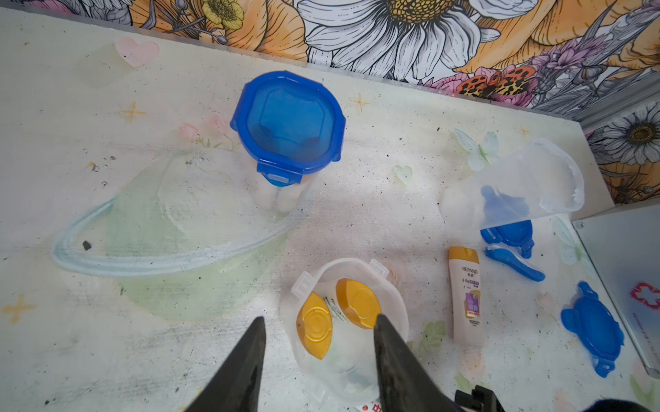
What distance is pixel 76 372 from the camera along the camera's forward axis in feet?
0.69

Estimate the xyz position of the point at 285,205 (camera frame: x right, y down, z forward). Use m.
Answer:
(-0.048, 0.007, 0.300)

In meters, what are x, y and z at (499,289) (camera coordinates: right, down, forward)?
(0.273, 0.129, 0.356)

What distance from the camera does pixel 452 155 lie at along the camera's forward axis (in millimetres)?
417

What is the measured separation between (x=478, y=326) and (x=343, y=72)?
428mm

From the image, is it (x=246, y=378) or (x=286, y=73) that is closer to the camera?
(x=246, y=378)

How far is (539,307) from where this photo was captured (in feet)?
1.20

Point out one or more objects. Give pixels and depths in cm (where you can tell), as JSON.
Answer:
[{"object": "sealed cup", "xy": [289, 121], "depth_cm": 18.0}, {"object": "tipped clear cup", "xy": [529, 178]}, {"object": "open clear cup", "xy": [379, 268]}]

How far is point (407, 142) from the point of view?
15.72 inches

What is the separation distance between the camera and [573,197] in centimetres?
25.4

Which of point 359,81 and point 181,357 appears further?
point 359,81

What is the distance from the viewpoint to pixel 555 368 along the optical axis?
33.8cm

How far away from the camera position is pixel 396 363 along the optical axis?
0.07 m

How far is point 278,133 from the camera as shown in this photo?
174mm

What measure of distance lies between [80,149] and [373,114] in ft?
1.31

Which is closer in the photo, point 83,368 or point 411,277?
point 83,368

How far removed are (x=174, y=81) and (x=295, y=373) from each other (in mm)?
382

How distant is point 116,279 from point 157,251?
4.2cm
